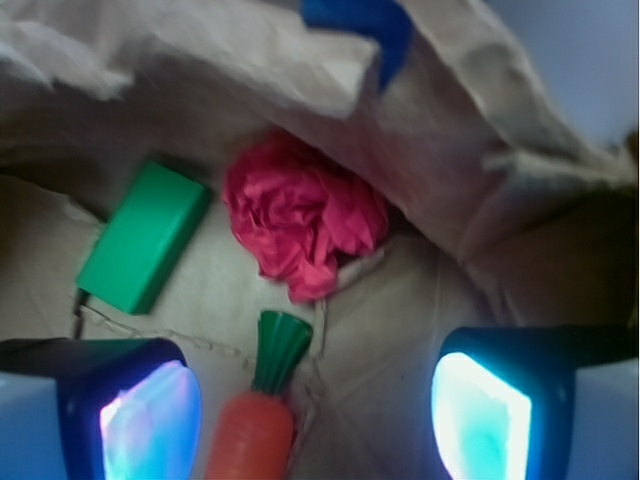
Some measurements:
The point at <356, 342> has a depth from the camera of 13.7 cm.
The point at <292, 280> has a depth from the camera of 12.4 cm.
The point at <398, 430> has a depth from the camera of 13.3 cm.
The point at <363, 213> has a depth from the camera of 11.5 cm.
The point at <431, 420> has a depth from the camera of 13.3 cm.
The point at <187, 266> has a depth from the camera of 14.5 cm.
